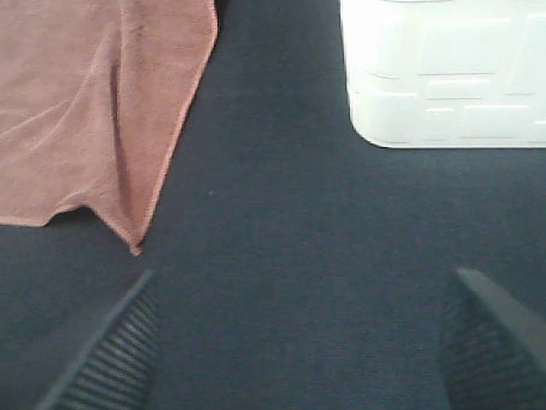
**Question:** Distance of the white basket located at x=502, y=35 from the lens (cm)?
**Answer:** Maybe 33.5cm.

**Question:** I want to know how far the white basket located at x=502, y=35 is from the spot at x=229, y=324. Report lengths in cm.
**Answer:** Around 23.8cm.

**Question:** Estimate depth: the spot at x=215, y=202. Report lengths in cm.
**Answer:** It's 43.3cm away.

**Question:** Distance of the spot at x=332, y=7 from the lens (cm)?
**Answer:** 54.6cm or so.

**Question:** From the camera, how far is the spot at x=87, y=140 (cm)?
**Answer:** The camera is 47.5cm from the spot at x=87, y=140.

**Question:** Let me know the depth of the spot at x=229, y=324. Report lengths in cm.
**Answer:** The depth is 38.0cm.

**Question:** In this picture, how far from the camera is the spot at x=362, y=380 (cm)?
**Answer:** Depth: 35.3cm.

